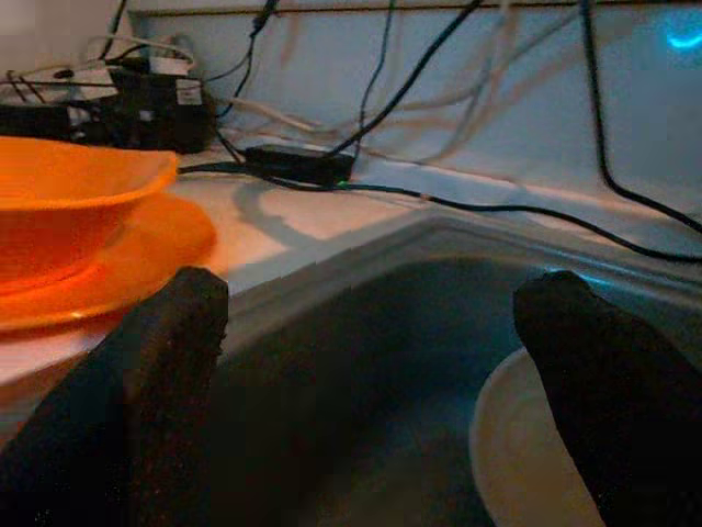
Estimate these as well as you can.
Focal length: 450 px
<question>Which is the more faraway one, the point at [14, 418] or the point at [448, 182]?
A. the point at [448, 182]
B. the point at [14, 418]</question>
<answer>A. the point at [448, 182]</answer>
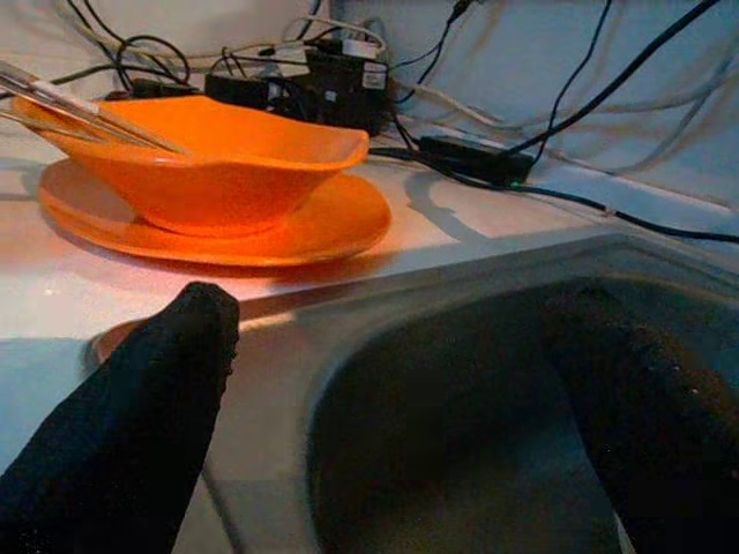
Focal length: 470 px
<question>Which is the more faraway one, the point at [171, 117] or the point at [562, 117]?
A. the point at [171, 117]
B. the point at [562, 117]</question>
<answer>B. the point at [562, 117]</answer>
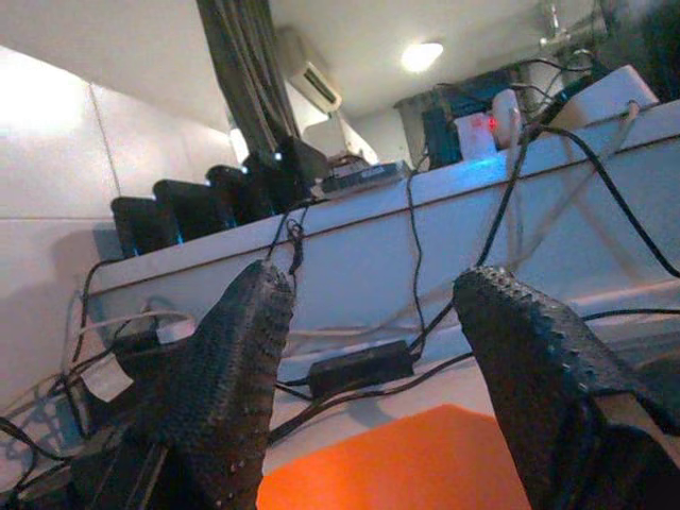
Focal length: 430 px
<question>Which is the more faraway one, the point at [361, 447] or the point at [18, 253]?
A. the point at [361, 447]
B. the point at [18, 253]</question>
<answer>B. the point at [18, 253]</answer>
